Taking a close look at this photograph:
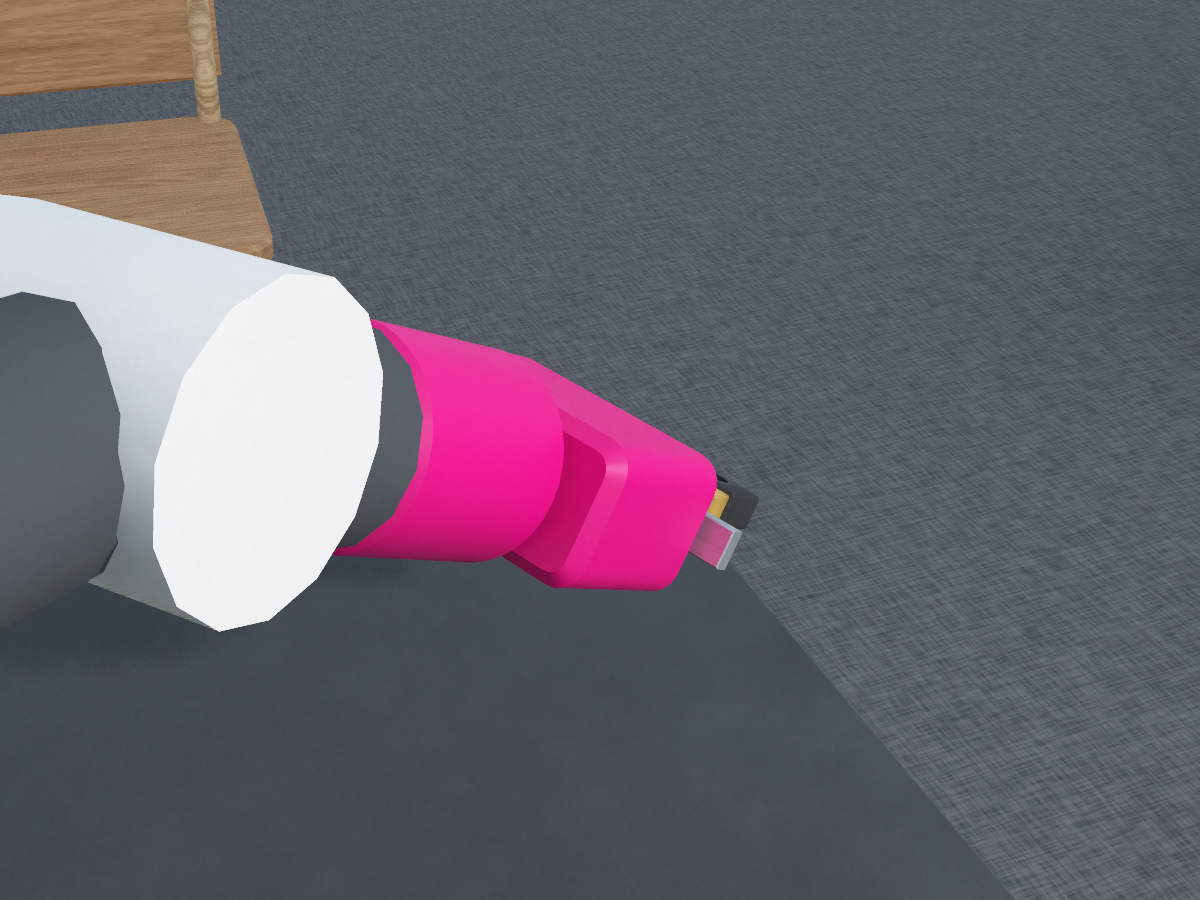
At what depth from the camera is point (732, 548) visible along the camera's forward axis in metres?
0.53

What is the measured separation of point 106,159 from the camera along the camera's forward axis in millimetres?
2059

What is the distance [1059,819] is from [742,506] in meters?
1.30

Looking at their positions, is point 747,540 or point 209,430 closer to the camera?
point 209,430

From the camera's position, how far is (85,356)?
339mm

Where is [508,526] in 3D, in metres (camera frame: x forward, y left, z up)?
(0.476, 0.025, -0.021)

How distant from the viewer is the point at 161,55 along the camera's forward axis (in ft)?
6.95

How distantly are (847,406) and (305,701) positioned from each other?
73.64 inches

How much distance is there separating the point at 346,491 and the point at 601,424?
0.391 feet

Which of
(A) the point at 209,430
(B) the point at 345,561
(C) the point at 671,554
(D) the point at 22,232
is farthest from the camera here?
(B) the point at 345,561

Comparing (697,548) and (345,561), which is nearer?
(697,548)

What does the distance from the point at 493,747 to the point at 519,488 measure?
23.0 cm

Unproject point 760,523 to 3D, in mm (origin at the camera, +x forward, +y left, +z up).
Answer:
(2240, -206, -94)

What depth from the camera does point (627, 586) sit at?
51.4 cm

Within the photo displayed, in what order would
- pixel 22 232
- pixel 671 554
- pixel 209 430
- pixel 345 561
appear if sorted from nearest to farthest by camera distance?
pixel 209 430 < pixel 22 232 < pixel 671 554 < pixel 345 561

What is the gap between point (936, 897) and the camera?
0.61 meters

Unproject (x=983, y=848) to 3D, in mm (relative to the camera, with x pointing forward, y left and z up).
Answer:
(1745, -383, -398)

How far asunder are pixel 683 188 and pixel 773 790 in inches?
101.94

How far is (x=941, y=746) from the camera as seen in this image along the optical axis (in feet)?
6.15

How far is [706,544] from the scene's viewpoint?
20.96 inches

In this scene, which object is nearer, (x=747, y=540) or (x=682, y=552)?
(x=682, y=552)

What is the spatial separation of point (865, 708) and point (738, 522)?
1368mm

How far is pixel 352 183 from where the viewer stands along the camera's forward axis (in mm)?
3177
